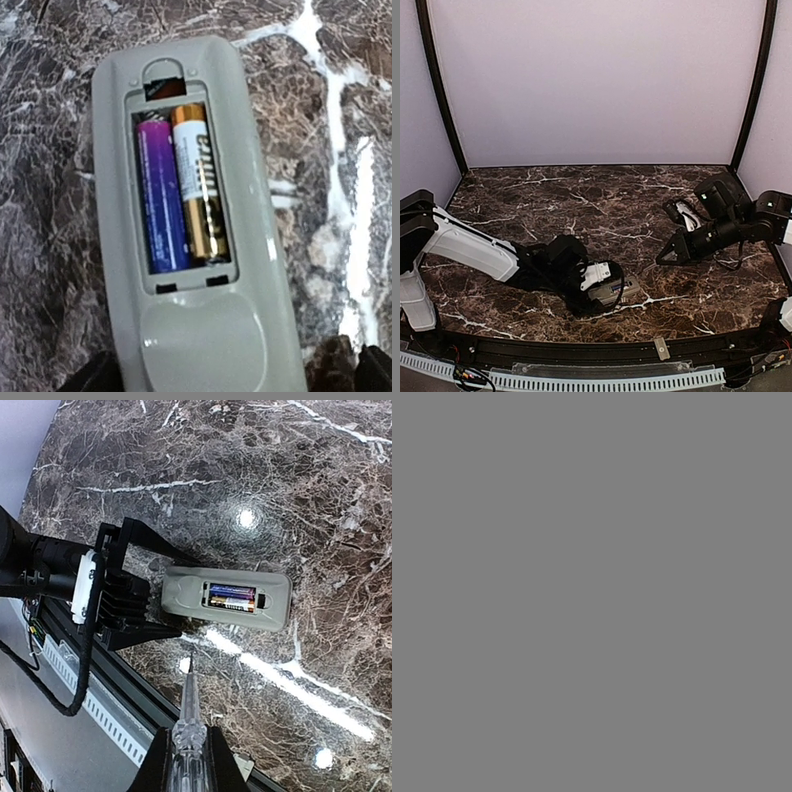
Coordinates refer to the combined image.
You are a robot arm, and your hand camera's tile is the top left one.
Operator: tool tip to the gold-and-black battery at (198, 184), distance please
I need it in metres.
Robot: ~0.054 m
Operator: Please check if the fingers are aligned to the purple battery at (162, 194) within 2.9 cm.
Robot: nope
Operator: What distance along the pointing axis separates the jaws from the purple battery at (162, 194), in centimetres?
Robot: ~2.0 cm
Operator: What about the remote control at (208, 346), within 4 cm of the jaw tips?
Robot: yep
